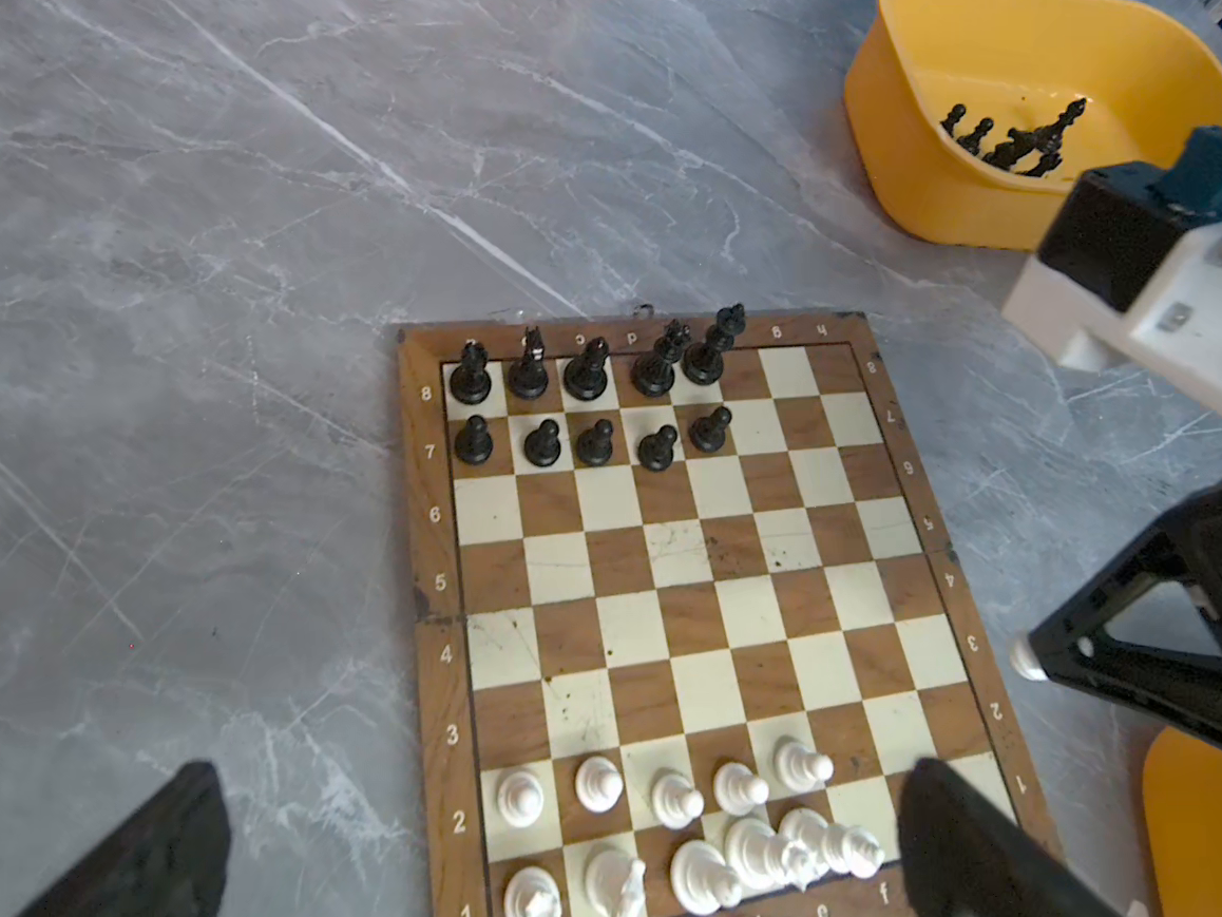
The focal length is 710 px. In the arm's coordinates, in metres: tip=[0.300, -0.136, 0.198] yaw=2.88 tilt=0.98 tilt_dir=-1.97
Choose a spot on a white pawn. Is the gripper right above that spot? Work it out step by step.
White pawn: at (736, 786)
Spot straight below the gripper: (458, 815)
Offset right in the image ≈ 0.098 m
Offset up in the image ≈ 0.006 m
Image right, in the arm's axes = (cos(yaw), sin(yaw)) = (cos(2.88), sin(2.88)) = (-0.966, 0.259)
Image up, in the arm's axes = (-sin(yaw), cos(yaw)) = (-0.259, -0.966)
Move = offset right × image right + offset up × image up = 0.098 × (-0.966, 0.259) + 0.006 × (-0.259, -0.966) = (-0.096, 0.020) m
Target = tip + move = (0.300, -0.136) + (-0.096, 0.020) = (0.204, -0.116) m
Distance to move = √((-0.096)² + 0.020²) = 0.098 m
Lined up (within 0.02 m)? 0.098 ≥ 0.02, so no
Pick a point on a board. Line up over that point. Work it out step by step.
Board: at (701, 610)
Spot straight below the gripper: (458, 815)
Offset right in the image ≈ 0.093 m
Offset up in the image ≈ 0.066 m
Image right, in the arm's axes = (cos(yaw), sin(yaw)) = (cos(2.88), sin(2.88)) = (-0.966, 0.259)
Image up, in the arm's axes = (-sin(yaw), cos(yaw)) = (-0.259, -0.966)
Move = offset right × image right + offset up × image up = 0.093 × (-0.966, 0.259) + 0.066 × (-0.259, -0.966) = (-0.107, -0.040) m
Target = tip + move = (0.300, -0.136) + (-0.107, -0.040) = (0.193, -0.176) m
Distance to move = √((-0.107)² + (-0.040)²) = 0.114 m
Lined up already (within 0.02 m)? 0.114 ≥ 0.02, so no
